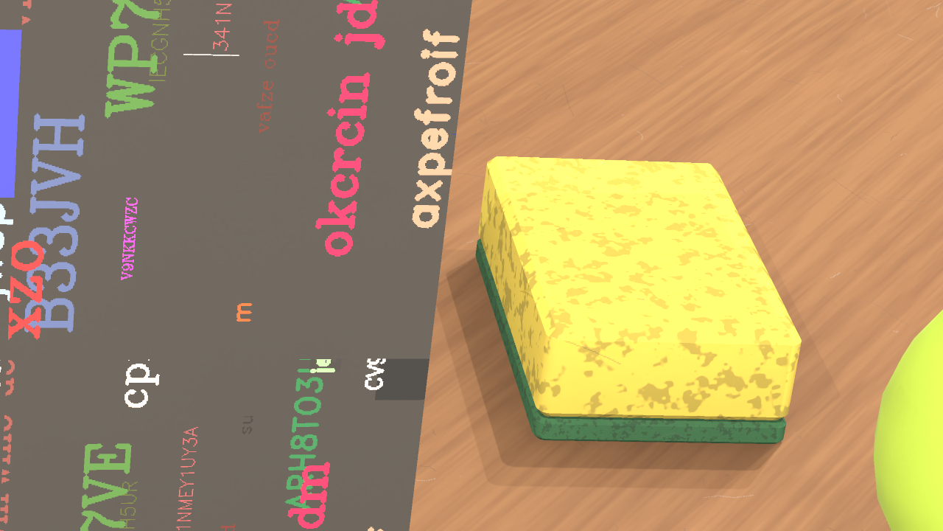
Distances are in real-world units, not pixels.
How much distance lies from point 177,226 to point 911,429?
184 mm

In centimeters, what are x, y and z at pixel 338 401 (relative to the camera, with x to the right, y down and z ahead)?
(-2.4, 2.5, 54.8)

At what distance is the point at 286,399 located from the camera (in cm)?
54.5

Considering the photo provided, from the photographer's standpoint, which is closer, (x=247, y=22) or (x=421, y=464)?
(x=247, y=22)

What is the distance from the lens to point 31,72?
0.51 m

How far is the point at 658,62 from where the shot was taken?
0.91 metres

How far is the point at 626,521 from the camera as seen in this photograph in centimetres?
67.8

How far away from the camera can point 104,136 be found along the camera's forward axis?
1.684ft

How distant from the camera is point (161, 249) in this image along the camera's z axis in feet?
1.73

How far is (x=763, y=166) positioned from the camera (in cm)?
85.6

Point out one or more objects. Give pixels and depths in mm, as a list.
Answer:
- sponge (633,303): 709 mm

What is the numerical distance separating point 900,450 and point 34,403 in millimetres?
195

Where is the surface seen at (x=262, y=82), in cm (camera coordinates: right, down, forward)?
(-3.6, -3.1, 51.4)

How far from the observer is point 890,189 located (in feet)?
2.79

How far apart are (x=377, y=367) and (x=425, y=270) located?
0.02 meters

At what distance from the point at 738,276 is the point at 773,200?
11.3cm

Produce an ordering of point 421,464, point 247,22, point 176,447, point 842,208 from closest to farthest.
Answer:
point 247,22, point 176,447, point 421,464, point 842,208

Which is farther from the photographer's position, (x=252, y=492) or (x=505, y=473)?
(x=505, y=473)
